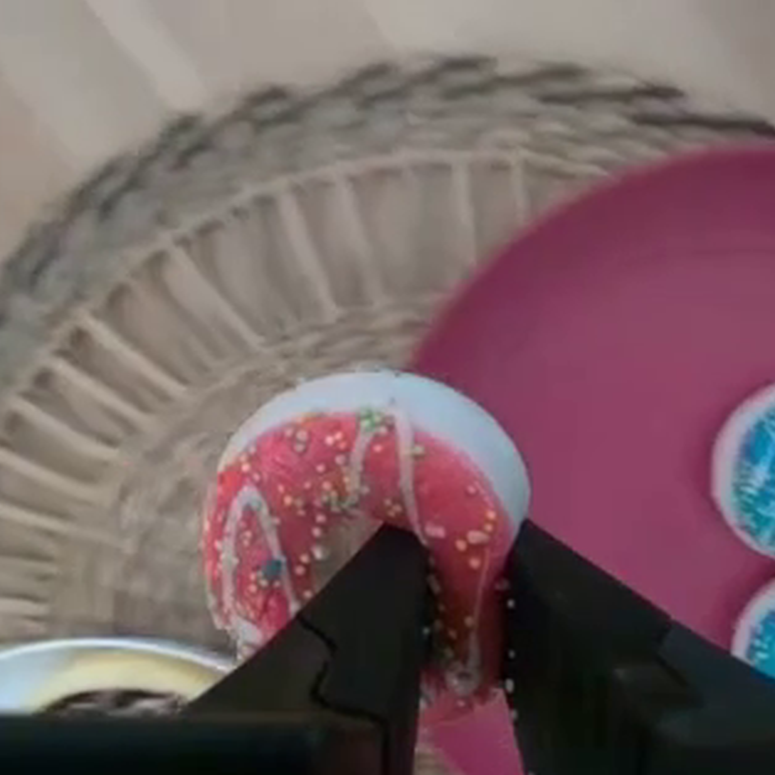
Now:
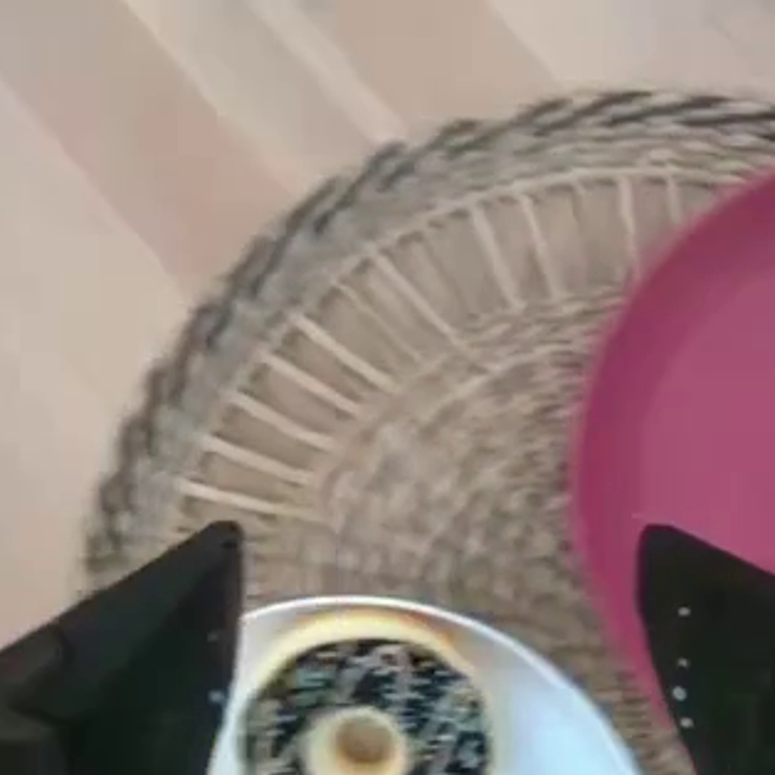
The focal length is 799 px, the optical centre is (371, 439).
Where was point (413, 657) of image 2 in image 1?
[178, 713]
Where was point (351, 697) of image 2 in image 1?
hidden
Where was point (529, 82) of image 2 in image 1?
[358, 41]
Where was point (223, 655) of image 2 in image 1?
on the gripper
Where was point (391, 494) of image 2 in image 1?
[187, 518]
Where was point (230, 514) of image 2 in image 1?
[13, 531]
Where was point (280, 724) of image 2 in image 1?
hidden
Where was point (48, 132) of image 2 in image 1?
out of view
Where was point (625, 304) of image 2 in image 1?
[431, 328]
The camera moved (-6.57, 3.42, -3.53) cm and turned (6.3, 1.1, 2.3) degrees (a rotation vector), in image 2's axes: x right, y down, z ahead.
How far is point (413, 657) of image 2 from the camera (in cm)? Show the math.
Match in image 1: (178, 713)
Lens distortion: small
Corrected for the turn = (178, 713) rotated by (-6.3, -1.1, -2.3) degrees = (166, 825)
Parallax in x = 166 - 413 = -247 px
Pixels from centre = 166 - 371 = -205 px
Depth = (focal length × move right - pixels from centre × move ahead) / parallax = (799 × (-6.57) - (-205) × (-3.53)) / (-247) = (-5249.43 - 723.65) / (-247) = -5973.08 / (-247) = 24.2 cm
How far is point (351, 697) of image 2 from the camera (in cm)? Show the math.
Match in image 1: hidden, so can't triangulate
Depth ≈ 24.0 cm
